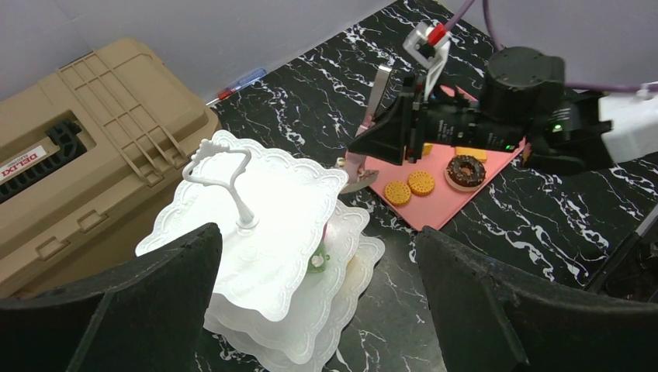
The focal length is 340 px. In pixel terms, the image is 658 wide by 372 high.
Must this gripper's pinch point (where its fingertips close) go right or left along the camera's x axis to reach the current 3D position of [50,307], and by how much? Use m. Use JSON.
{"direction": "left", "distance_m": 0.044}

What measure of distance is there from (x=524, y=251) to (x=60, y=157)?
679 millimetres

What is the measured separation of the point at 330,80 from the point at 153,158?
44.1cm

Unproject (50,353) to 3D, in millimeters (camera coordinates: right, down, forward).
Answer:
(-47, 28, 57)

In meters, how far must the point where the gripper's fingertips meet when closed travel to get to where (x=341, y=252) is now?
0.27

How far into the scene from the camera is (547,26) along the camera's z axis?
711mm

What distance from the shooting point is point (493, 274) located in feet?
0.29

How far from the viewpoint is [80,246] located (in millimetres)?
408

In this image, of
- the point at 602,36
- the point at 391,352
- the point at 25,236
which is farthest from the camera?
the point at 602,36

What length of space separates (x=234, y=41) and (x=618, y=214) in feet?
2.55

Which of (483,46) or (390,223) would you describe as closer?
(390,223)

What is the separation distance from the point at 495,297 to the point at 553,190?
64.4cm

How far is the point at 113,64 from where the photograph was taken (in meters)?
0.46

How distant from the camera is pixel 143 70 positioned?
1.496ft

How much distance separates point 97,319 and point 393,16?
36.11 inches

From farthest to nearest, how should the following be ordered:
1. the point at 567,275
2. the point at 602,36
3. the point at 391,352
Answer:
the point at 602,36
the point at 567,275
the point at 391,352

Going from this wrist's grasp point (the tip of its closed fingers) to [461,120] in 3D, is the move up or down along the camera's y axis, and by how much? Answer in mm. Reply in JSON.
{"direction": "up", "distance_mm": 97}

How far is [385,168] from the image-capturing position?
623 millimetres

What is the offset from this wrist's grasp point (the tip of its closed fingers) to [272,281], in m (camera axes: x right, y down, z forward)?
(-0.039, 0.059, 0.128)

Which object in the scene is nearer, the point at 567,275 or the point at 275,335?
the point at 275,335

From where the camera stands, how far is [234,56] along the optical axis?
2.259 feet

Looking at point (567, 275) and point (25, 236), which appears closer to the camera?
point (25, 236)

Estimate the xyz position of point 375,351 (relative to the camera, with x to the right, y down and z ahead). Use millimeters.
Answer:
(76, 237, 487)

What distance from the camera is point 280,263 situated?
0.936 feet

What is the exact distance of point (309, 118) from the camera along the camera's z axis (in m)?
0.69

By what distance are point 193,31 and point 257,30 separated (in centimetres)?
13.4

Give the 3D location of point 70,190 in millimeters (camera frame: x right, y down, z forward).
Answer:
(-284, 1, 373)
